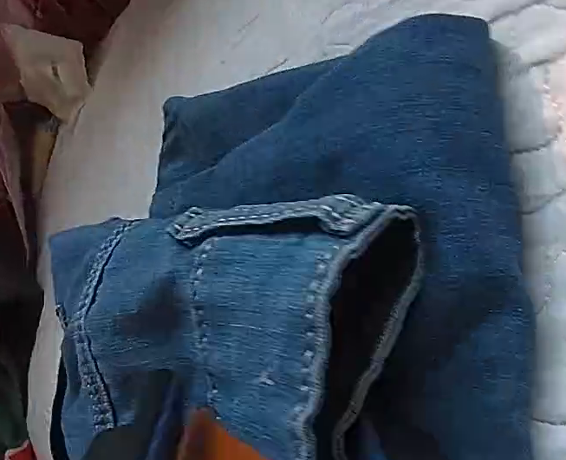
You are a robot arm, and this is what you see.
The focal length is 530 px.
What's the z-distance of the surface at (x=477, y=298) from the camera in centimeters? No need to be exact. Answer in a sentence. The surface at (x=477, y=298) lies at roughly 10 centimetres from the camera.
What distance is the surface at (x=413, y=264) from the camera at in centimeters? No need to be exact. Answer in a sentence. Relative to the camera, the surface at (x=413, y=264) sits at a depth of 10 centimetres.
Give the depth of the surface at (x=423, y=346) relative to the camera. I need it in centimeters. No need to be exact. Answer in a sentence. From where the picture was taken, the surface at (x=423, y=346) is about 11 centimetres away.
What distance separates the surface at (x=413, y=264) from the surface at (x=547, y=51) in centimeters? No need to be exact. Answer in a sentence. The segment joining the surface at (x=413, y=264) and the surface at (x=547, y=51) has a length of 7 centimetres.
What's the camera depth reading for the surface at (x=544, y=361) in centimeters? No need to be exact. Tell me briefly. The depth of the surface at (x=544, y=361) is 11 centimetres.
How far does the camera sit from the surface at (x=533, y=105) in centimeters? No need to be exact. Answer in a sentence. The distance between the lens and the surface at (x=533, y=105) is 12 centimetres.
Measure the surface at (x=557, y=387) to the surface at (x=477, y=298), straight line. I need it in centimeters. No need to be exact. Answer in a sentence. Going straight from the surface at (x=557, y=387) to the surface at (x=477, y=298) covers 3 centimetres.
